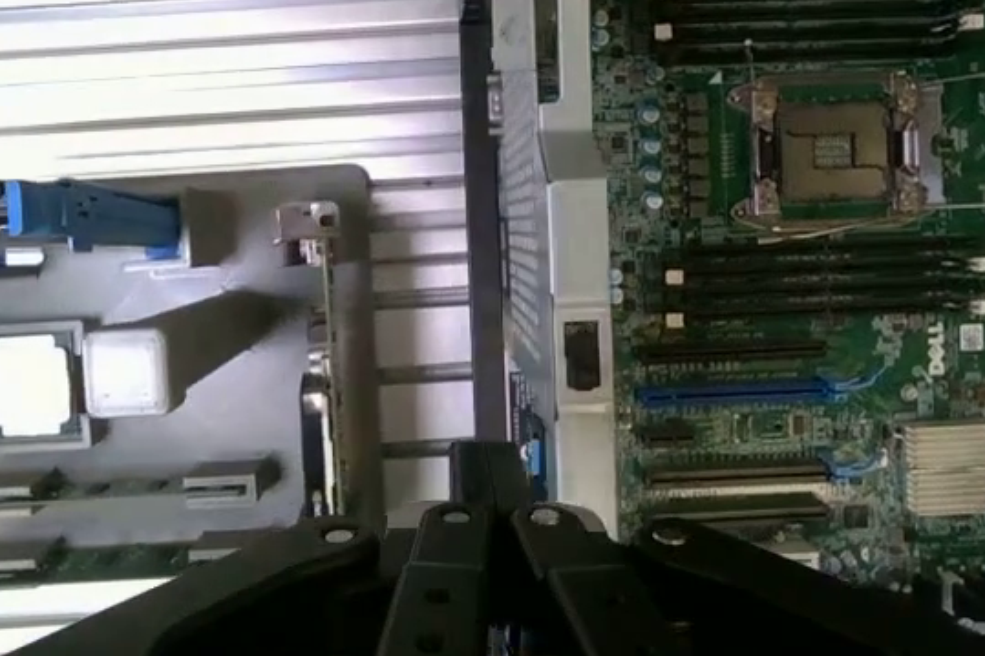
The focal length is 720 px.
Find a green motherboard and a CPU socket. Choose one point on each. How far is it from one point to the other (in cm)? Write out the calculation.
Green motherboard: at (806, 126), depth ≈ 34.9 cm
CPU socket: at (843, 141), depth ≈ 35.0 cm
Offset in the image plane ≈ 2.0 cm
Depth offset = 35.0 - 34.9 = 0.1 cm
Total distance = sqrt(offset in the image plane^2 + depth offset^2) = sqrt(2.0^2 + 0.1^2) = 2.0 cm
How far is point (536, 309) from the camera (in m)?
0.233
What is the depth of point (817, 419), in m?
0.355
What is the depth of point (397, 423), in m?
0.377
